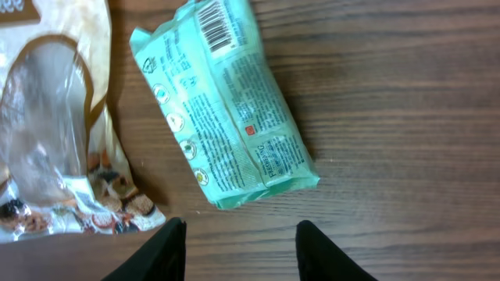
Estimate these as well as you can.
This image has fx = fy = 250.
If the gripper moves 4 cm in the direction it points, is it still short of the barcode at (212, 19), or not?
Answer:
Yes
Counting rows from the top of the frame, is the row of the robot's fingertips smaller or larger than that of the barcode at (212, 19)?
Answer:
The row number is larger for the robot's fingertips.
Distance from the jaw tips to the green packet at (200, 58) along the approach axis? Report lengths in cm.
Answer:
The green packet at (200, 58) is 7.2 cm ahead.
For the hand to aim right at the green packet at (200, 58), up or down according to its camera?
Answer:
In the picture, up.
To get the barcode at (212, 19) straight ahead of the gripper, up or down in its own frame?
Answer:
Move up.
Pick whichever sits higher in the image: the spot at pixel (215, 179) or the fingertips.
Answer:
The spot at pixel (215, 179) is higher in the image.
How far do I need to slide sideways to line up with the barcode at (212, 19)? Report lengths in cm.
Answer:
About 1.8 cm to the left.
